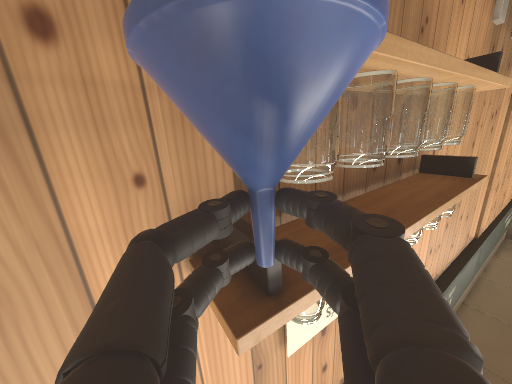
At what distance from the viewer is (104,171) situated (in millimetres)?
225

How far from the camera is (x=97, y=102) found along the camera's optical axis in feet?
0.689

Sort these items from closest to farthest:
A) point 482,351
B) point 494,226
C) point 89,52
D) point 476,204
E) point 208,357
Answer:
1. point 89,52
2. point 208,357
3. point 476,204
4. point 482,351
5. point 494,226

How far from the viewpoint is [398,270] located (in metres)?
0.054

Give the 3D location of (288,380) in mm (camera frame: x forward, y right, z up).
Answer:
(549, 87, -504)

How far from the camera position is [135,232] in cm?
25.4

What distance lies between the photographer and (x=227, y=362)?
15.17 inches

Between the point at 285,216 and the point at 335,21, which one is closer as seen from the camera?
the point at 335,21

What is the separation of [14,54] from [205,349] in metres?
0.440

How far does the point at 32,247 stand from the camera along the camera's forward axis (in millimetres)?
205

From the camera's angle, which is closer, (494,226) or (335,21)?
(335,21)

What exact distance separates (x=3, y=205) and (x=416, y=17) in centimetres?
87.3

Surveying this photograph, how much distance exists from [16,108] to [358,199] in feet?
1.827

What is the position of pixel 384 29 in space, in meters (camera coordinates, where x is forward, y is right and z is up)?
(0.076, 0.048, 0.060)

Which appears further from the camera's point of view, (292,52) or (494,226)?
(494,226)

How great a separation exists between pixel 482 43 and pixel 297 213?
1.319 metres

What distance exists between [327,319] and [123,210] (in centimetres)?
57.2

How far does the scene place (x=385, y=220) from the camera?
0.079 meters

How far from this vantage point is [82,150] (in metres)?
0.211

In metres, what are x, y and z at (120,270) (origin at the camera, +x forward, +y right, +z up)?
(0.061, -0.040, -0.023)

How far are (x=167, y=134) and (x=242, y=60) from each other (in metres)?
0.216

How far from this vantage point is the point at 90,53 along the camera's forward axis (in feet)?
0.656

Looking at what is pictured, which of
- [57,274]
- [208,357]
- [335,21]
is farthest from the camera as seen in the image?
[208,357]
